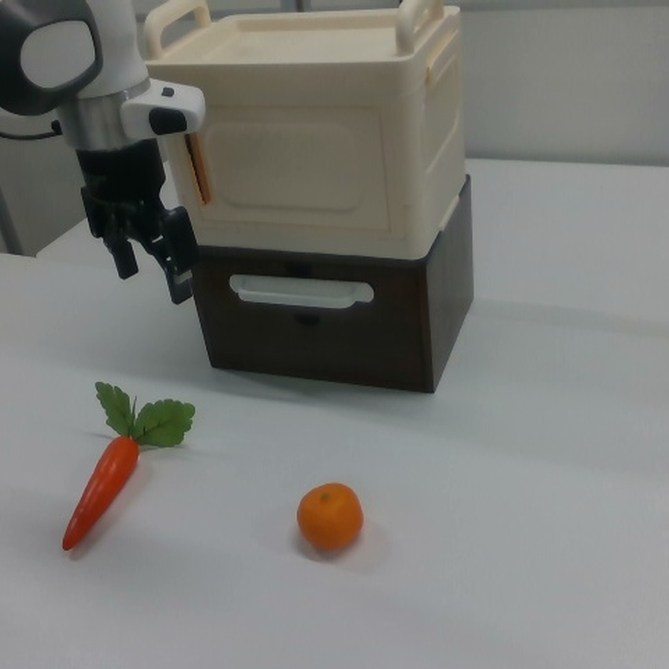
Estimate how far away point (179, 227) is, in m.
0.795
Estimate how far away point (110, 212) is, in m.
0.831
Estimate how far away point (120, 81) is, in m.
0.732
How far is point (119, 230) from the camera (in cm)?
86.9
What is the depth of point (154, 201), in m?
0.804
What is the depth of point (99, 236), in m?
0.890
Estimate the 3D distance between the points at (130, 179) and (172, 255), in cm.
8.0
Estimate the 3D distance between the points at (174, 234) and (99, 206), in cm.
12.7
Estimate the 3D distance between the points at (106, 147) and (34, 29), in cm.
13.8
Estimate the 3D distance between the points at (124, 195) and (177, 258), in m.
0.075
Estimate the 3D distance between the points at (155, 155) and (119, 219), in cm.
8.2
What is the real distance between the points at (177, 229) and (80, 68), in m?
0.175
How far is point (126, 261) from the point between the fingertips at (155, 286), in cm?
4.7
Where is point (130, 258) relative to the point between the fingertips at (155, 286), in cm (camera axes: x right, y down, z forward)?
-3.1, -3.1, 1.9
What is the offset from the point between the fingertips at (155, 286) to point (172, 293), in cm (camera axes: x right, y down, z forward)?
2.5, 0.9, -4.2
